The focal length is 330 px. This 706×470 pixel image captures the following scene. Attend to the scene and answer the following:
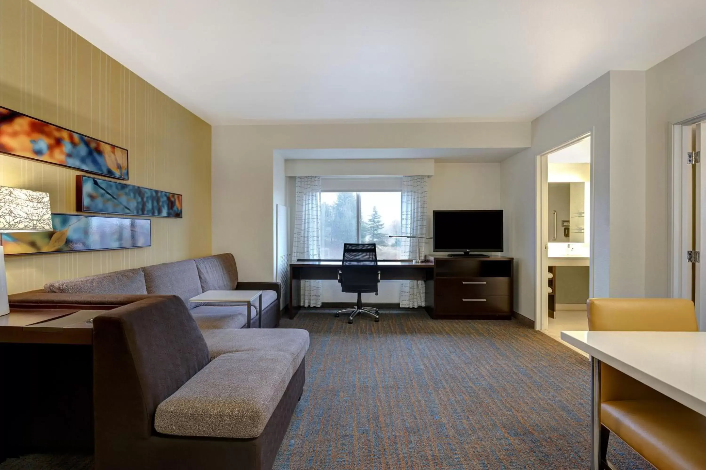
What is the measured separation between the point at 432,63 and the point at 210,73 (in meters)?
1.93

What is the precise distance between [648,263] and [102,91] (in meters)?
4.63

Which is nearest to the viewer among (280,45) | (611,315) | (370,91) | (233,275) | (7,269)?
(611,315)

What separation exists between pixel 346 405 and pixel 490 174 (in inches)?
166

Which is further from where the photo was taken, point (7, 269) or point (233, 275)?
point (233, 275)

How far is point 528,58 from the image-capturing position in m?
2.68

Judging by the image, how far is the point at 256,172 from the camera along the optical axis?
14.3 ft

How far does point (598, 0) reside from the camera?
2.00m

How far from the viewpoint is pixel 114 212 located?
8.57 feet

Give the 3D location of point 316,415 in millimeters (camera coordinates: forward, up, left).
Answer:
(2133, -1154, 230)

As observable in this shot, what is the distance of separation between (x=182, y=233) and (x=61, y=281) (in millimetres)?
1661

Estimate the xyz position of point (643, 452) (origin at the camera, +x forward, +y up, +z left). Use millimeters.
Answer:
(1162, -757, -1010)

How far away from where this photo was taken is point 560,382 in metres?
2.60

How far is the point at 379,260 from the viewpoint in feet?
17.0

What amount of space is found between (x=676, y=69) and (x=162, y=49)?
3974 mm

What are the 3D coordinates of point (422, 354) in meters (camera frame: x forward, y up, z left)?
(3.22, -1.16, -0.67)

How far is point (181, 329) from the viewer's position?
1621 millimetres

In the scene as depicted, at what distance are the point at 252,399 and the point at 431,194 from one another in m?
4.40

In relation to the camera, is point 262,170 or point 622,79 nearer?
point 622,79

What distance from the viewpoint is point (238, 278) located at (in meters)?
4.34

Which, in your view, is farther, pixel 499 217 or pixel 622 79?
pixel 499 217

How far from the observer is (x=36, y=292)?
6.39ft

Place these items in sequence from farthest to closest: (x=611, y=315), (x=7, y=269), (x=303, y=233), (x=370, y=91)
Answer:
(x=303, y=233) > (x=370, y=91) > (x=7, y=269) > (x=611, y=315)
